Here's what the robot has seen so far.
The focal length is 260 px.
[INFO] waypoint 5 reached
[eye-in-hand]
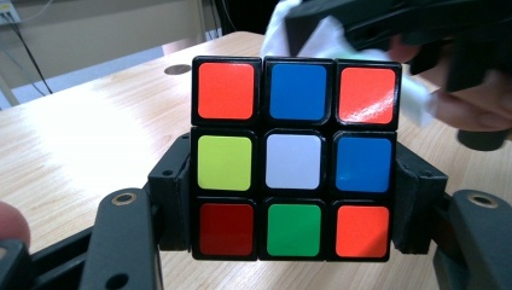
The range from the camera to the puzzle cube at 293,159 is 7.8 cm.
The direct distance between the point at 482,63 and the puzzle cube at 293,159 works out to 10.1 cm.
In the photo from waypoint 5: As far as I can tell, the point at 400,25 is 10.9 cm from the camera.
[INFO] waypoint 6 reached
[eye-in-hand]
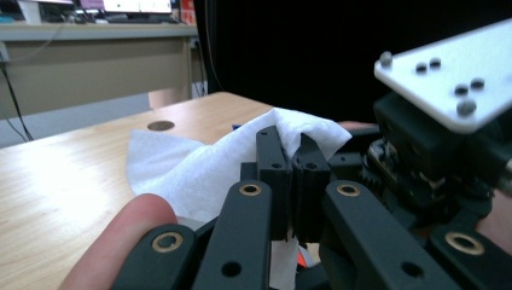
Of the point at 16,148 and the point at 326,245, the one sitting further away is the point at 16,148.
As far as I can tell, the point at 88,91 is 143.2 cm from the camera.
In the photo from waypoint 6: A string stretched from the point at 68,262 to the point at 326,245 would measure 24.6 cm.
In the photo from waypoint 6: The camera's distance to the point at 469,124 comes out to 9.5 cm.
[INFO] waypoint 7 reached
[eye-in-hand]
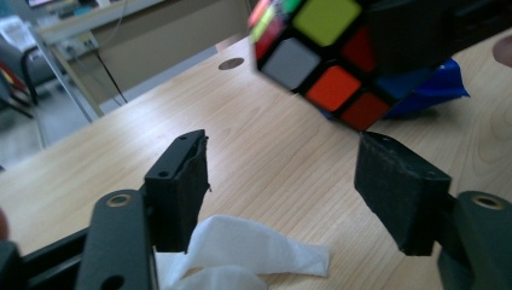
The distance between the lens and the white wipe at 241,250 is 18.1 cm.
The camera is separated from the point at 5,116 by 282.4 cm.
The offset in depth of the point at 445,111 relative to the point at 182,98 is -17.3 cm.
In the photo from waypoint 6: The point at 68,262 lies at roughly 22.6 cm from the camera.
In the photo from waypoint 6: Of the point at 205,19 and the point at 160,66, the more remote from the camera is the point at 160,66.
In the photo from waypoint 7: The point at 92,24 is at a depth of 126.6 cm.
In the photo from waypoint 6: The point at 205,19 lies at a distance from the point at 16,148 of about 116.6 cm.
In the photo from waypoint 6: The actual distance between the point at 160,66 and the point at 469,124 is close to 183.8 cm.
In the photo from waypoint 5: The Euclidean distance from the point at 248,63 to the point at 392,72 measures 4.1 cm.
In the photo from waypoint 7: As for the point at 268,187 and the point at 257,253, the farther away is the point at 268,187.
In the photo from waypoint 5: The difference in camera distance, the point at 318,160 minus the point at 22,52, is -109.8 cm.
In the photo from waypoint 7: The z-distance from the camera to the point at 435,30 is 8.0 cm.
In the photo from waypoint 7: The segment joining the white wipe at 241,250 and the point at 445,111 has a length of 21.9 cm.
